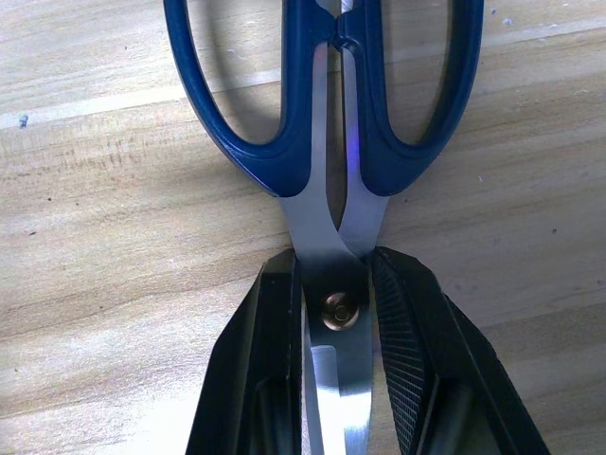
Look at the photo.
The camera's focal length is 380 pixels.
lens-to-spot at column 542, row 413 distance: 4.3 inches
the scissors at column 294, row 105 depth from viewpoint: 3.5 inches
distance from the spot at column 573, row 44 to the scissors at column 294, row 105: 3.6 inches
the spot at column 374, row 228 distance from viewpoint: 3.7 inches
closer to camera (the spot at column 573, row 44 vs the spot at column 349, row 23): The spot at column 349, row 23
